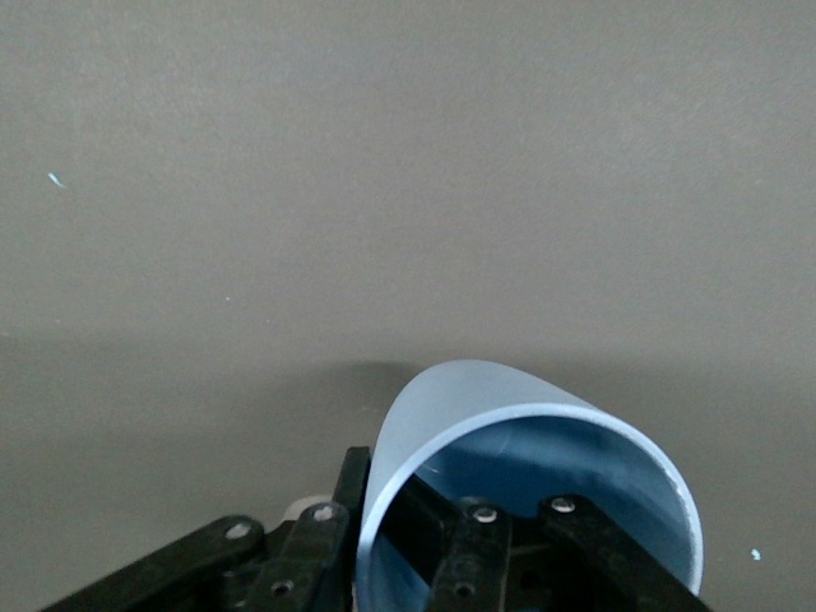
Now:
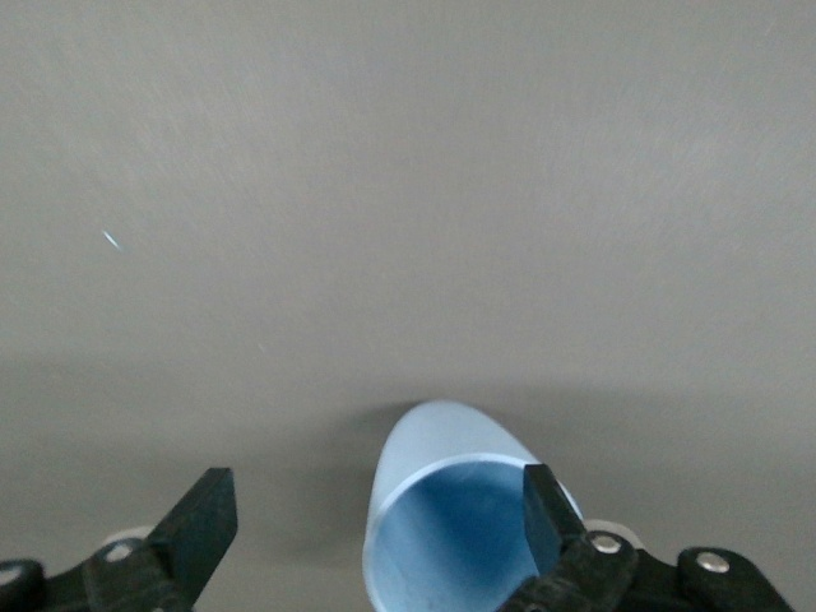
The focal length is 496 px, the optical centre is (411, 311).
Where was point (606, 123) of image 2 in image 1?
[612, 36]
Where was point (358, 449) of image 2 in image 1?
[339, 409]
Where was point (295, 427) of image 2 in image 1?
[268, 387]
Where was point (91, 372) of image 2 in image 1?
[44, 329]
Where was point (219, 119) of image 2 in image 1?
[170, 40]
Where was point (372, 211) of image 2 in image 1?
[347, 143]
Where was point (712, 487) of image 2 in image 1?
[727, 448]
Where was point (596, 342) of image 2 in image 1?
[600, 289]
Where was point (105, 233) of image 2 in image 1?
[48, 174]
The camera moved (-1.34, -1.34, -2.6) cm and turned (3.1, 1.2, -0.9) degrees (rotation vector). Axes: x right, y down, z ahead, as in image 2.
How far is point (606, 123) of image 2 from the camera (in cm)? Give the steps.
In image 1: (612, 36)
Lens distortion: small
Without the rotation = (612, 36) rotated by (-3.1, -1.2, 0.9) degrees = (599, 75)
Parallax in y = 75 - 123 = -48 px
Pixels from centre = 75 - 311 = -236 px
Depth = (focal length × move down - pixels from centre × move ahead) / parallax = (496 × (-1.34) - (-236) × (-2.6)) / (-48) = (-664.64 - 613.6) / (-48) = -1278.24 / (-48) = 26.6 cm
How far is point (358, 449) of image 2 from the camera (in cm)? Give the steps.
In image 1: (339, 409)
Lens distortion: small
Without the rotation = (339, 409) rotated by (-3.1, -1.2, 0.9) degrees = (326, 436)
Parallax in x = 326 - 358 = -32 px
Pixels from centre = 326 - 411 = -85 px
Depth = (focal length × move right - pixels from centre × move ahead) / parallax = (496 × (-1.34) - (-85) × (-2.6)) / (-32) = (-664.64 - 221) / (-32) = -885.64 / (-32) = 27.7 cm
